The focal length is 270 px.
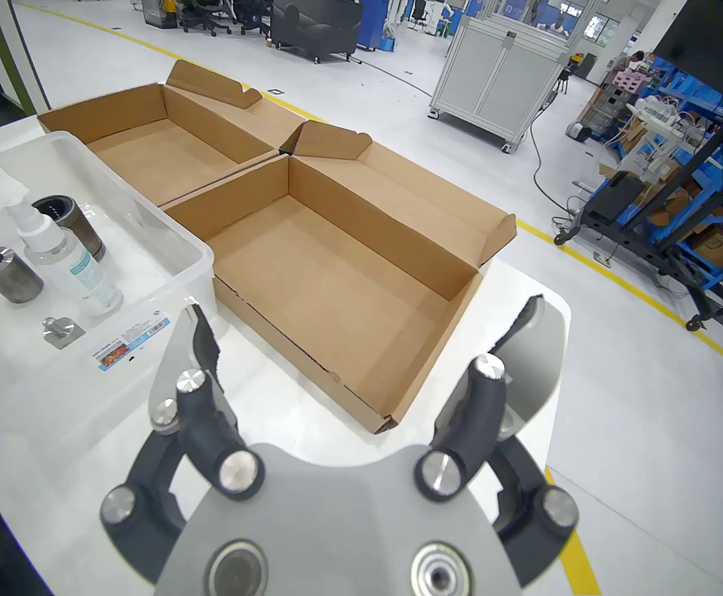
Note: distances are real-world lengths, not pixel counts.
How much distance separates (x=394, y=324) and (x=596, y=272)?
1.937m

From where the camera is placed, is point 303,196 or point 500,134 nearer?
point 303,196

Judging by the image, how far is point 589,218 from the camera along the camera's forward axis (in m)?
1.678

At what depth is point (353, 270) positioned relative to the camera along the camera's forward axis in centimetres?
38.6

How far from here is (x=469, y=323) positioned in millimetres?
373

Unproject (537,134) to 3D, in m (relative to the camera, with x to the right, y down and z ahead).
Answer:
(2.229, -1.835, 3.053)

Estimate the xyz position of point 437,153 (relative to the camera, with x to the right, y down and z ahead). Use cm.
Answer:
(70.7, -111.2, 218.2)

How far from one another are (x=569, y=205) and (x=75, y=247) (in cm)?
278.6

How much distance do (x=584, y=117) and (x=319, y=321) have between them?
5.228 m

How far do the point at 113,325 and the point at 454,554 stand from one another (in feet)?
0.804

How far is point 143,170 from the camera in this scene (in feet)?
1.387

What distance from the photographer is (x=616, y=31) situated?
3.840 meters

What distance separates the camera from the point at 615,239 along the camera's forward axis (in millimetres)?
1686

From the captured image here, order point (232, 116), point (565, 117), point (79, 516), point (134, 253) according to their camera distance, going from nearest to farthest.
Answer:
point (79, 516) < point (134, 253) < point (232, 116) < point (565, 117)

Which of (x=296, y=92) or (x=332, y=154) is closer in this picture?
(x=332, y=154)

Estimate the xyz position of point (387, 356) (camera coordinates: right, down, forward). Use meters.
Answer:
(0.041, 0.082, 0.317)

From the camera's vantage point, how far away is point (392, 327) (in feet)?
1.125

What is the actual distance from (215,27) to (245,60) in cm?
120.9

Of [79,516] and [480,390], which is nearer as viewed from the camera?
[480,390]

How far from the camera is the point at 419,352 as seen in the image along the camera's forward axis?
0.327 metres

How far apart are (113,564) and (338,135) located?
588 millimetres

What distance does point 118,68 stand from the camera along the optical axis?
202.0cm

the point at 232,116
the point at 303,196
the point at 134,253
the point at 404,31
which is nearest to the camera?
the point at 134,253
